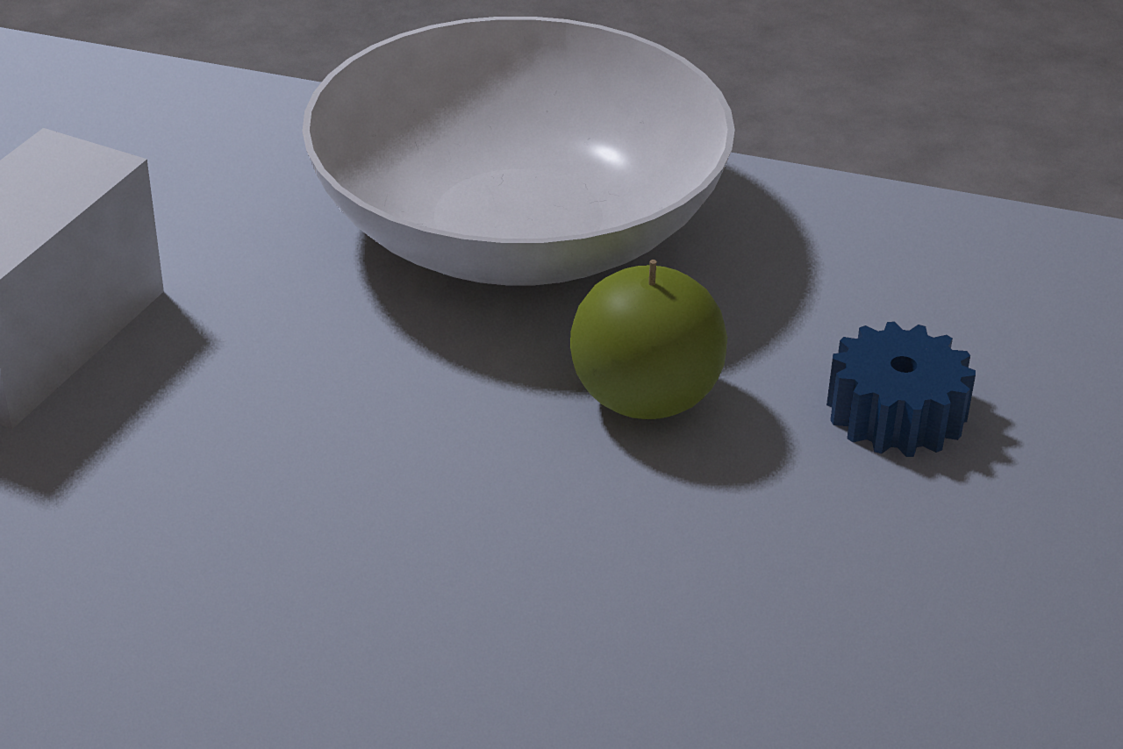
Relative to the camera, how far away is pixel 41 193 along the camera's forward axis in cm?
79.1

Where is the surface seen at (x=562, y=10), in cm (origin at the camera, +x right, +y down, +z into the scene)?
(0.2, -41.4, 232.5)

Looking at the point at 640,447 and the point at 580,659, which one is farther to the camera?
the point at 640,447

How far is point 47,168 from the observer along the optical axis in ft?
2.639

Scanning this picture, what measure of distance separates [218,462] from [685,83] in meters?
0.281

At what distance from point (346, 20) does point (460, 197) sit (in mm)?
1444

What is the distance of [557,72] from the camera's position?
36.95 inches

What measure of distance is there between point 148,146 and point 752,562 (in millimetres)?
374

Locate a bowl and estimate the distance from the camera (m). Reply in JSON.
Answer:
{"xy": [518, 146], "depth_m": 0.933}

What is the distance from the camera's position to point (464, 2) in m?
2.337

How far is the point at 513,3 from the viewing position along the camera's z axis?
233.6 cm

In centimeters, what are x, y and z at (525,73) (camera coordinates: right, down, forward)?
(-1.7, -13.9, 94.0)

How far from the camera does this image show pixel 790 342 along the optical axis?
83.2 centimetres

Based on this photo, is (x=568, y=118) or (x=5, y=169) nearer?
(x=5, y=169)

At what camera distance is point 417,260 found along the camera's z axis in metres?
0.823

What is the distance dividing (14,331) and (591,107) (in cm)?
29.7

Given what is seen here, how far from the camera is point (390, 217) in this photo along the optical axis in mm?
805
